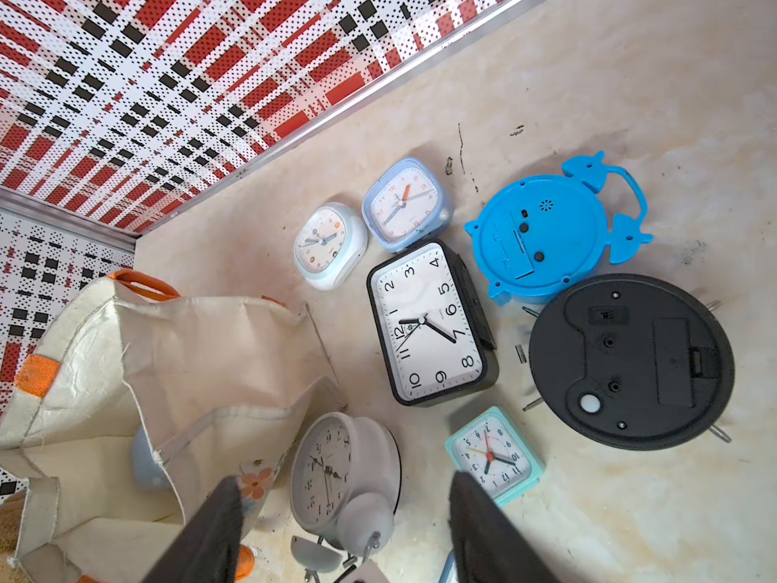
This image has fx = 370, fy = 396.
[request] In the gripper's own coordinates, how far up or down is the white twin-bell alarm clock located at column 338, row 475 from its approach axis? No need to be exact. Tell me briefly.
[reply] Shift 20 cm down.
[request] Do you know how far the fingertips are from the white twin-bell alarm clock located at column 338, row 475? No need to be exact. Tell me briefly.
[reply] I estimate 26 cm.
